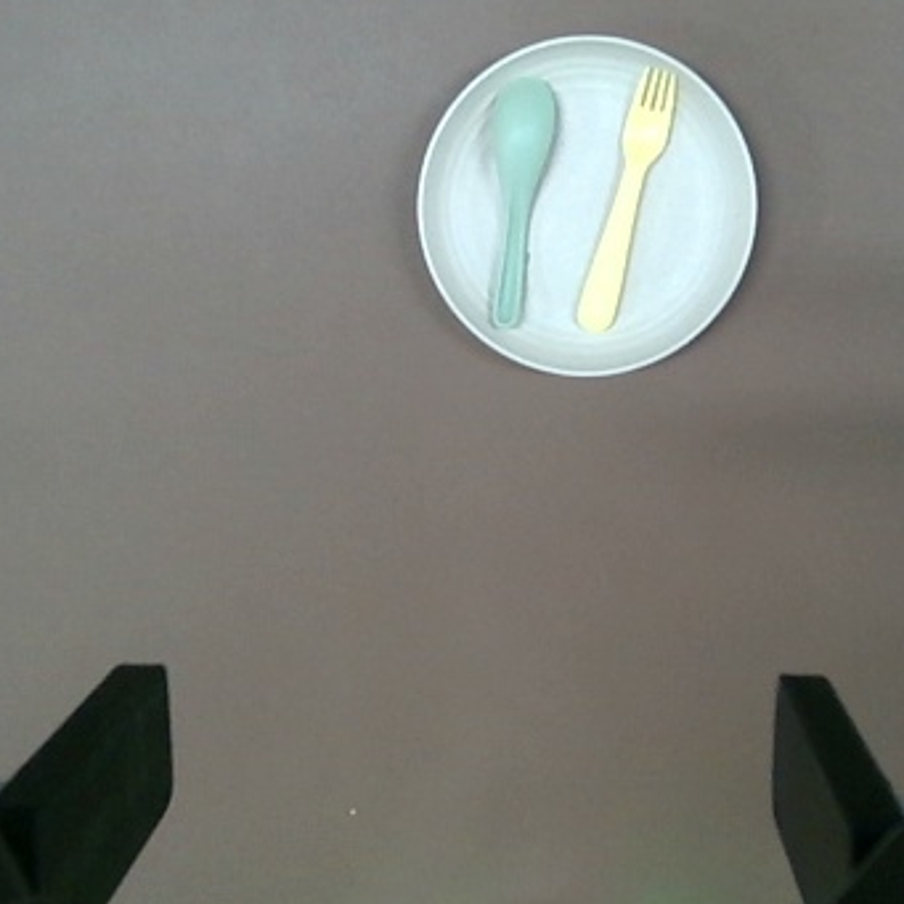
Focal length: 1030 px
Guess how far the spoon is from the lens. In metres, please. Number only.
0.602
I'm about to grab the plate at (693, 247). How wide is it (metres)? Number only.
0.201
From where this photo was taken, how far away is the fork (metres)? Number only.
0.604
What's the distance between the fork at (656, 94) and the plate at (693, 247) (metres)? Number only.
0.094
